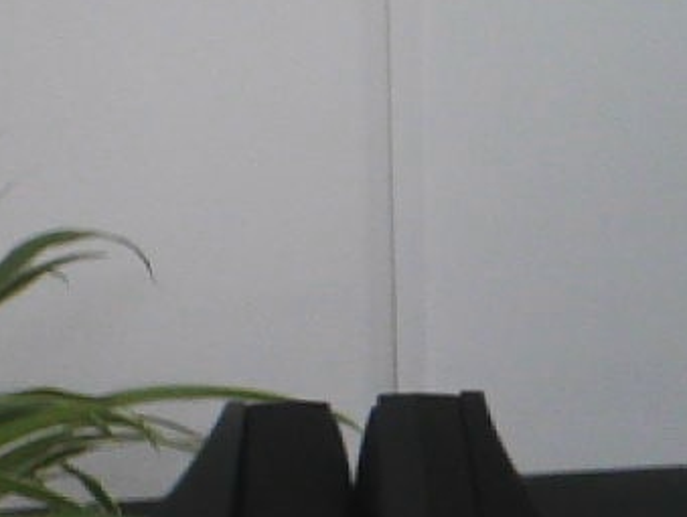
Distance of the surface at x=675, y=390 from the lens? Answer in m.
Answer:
0.899 m
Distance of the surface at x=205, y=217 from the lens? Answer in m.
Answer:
0.820 m
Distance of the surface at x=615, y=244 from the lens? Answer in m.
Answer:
0.860 m
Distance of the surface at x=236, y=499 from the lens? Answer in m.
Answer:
0.097 m
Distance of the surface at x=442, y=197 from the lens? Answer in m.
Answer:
0.836 m
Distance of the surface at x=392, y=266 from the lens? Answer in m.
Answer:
0.845 m
